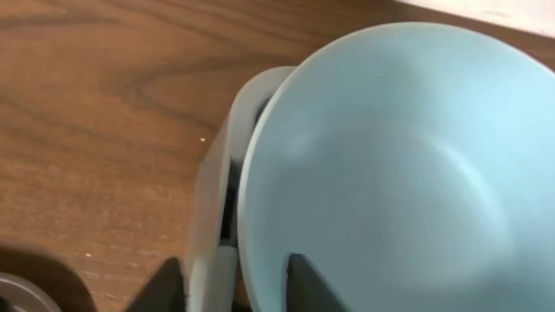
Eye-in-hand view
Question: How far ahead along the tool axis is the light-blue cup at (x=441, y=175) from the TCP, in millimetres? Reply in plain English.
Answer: To be level with the light-blue cup at (x=441, y=175), the gripper must still advance 48 millimetres.

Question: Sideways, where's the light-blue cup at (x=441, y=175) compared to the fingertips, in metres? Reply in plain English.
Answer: To be in line with the light-blue cup at (x=441, y=175), the fingertips should slide 0.067 metres right.

